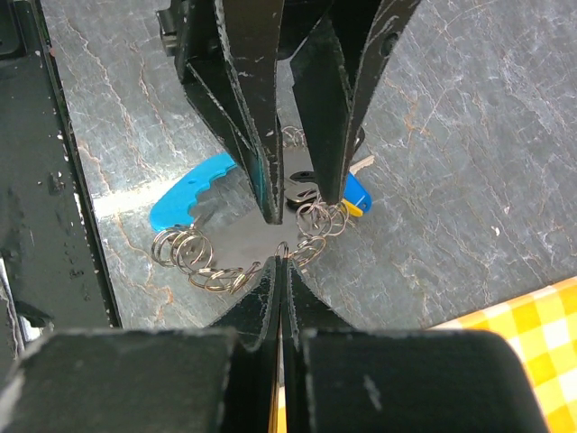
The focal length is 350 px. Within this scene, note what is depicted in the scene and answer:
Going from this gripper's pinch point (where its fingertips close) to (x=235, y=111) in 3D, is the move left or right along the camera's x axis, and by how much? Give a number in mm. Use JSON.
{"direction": "left", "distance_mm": 20}

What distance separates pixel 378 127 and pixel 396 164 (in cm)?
4.0

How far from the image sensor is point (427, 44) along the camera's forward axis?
14.24 inches

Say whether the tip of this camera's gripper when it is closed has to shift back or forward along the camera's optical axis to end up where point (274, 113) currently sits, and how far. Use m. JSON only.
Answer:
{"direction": "back", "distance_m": 0.020}

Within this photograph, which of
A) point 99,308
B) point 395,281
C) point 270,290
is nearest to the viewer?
point 270,290

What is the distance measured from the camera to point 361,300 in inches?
12.18

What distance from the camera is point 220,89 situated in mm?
151

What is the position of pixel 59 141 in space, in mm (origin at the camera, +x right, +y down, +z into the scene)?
(-186, -62, 285)

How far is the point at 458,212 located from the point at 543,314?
0.121 metres

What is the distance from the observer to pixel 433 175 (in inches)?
13.39

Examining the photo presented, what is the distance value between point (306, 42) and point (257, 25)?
0.224 ft

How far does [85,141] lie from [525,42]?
458mm

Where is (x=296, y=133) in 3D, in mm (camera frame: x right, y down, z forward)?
(8, -75, 319)

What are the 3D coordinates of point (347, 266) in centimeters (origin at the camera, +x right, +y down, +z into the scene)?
(5.3, 4.3, 31.2)

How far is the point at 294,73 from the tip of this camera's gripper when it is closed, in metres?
0.099

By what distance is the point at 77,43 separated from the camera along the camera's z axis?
300 millimetres

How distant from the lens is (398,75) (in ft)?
1.148

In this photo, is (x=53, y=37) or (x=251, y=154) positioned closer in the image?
(x=251, y=154)

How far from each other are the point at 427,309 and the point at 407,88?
214mm

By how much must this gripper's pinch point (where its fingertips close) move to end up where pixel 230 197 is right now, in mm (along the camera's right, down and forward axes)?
(-47, -38, 154)

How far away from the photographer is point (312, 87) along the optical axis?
0.166 m

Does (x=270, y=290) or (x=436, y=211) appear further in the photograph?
(x=436, y=211)

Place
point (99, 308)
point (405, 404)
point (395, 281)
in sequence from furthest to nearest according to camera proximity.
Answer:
point (395, 281) → point (99, 308) → point (405, 404)

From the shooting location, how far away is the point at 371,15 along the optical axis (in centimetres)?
11.9

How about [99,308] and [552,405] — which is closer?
[99,308]

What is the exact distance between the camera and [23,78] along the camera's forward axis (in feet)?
0.939

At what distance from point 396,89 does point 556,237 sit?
0.727 feet
